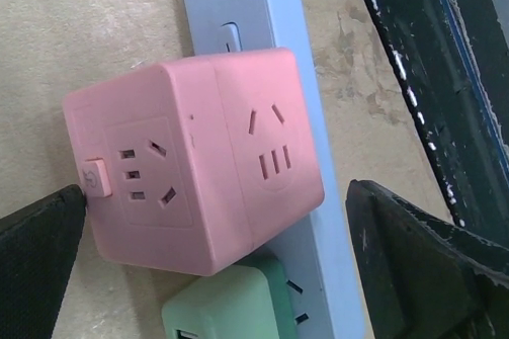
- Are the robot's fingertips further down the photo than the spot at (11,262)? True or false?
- False
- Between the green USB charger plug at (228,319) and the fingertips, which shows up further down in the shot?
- The green USB charger plug at (228,319)
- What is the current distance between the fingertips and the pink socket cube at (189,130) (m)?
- Approx. 0.041 metres
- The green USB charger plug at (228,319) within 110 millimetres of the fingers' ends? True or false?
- True
